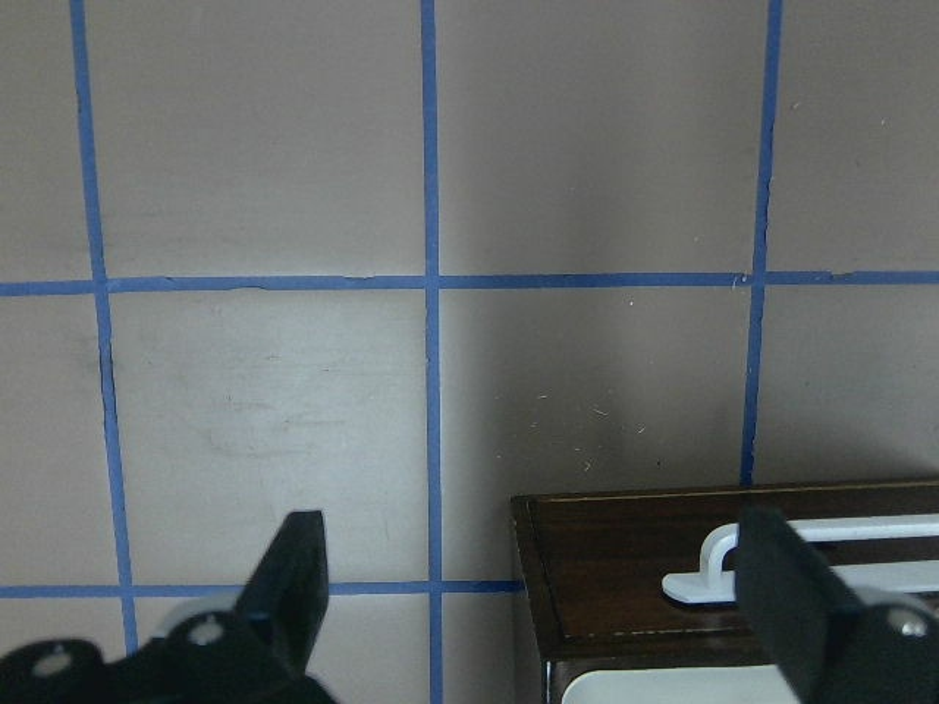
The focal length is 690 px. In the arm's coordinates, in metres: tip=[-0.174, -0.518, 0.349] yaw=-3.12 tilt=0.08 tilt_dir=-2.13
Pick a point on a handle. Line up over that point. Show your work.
Handle: pixel (709, 585)
Spot straight below the gripper: (489, 335)
Error right in the image ≈ 0.107 m
Error up in the image ≈ -0.111 m
Image right, in the arm's axes = (cos(yaw), sin(yaw)) = (cos(-3.12), sin(-3.12)) = (-1.000, -0.022)
Image up, in the arm's axes = (-sin(yaw), cos(yaw)) = (0.022, -1.000)
Move = error right × image right + error up × image up = 0.107 × (-1.000, -0.022) + (-0.111) × (0.022, -1.000) = (-0.109, 0.109) m
Target = tip + move = (-0.174, -0.518) + (-0.109, 0.109) = (-0.283, -0.409) m
Length of the move = √((-0.109)² + 0.109²) = 0.154 m
Already lined up (within 0.02 m)? 0.154 ≥ 0.02, so no
